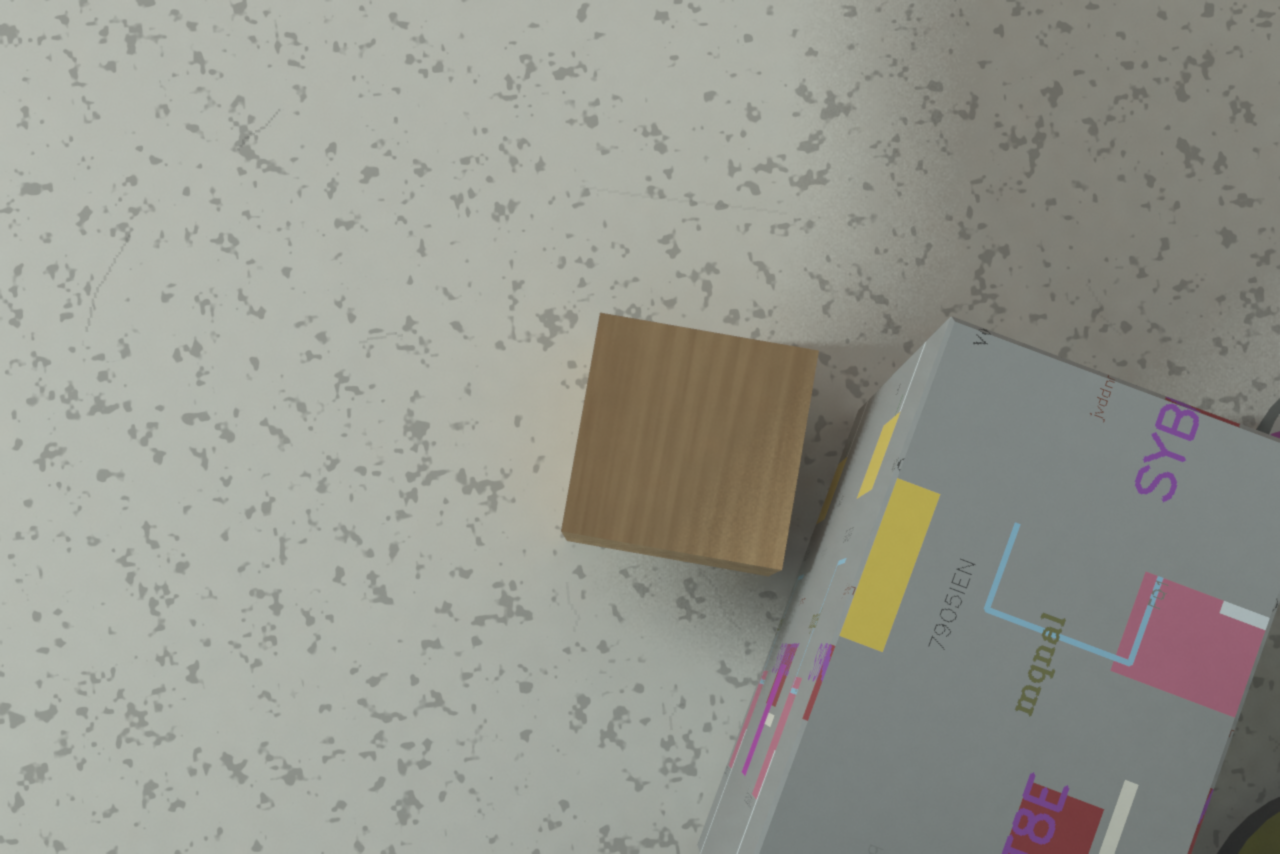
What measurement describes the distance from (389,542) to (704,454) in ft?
0.280

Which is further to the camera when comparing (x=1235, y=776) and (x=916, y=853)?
(x=1235, y=776)

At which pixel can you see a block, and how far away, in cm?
(689,445), 47.6 cm

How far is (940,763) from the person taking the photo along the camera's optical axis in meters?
0.364

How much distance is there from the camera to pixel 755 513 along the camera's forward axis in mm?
474

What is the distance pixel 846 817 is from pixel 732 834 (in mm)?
62

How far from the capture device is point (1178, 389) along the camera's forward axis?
20.63 inches

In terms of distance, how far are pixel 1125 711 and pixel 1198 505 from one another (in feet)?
0.115

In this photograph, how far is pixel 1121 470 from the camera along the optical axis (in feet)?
1.209

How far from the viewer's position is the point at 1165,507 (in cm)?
36.8

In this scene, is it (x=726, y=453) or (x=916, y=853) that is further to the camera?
(x=726, y=453)

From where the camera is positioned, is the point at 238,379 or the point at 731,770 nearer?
the point at 731,770

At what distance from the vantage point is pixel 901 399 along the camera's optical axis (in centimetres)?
40.9

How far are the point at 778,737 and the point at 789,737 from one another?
2.3 cm

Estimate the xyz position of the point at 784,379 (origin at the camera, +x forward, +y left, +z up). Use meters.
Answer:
(0.477, -0.030, 0.010)

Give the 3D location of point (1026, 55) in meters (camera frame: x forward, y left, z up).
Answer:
(0.531, -0.089, 0.086)

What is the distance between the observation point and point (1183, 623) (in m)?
0.366

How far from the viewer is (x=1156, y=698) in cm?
36.5
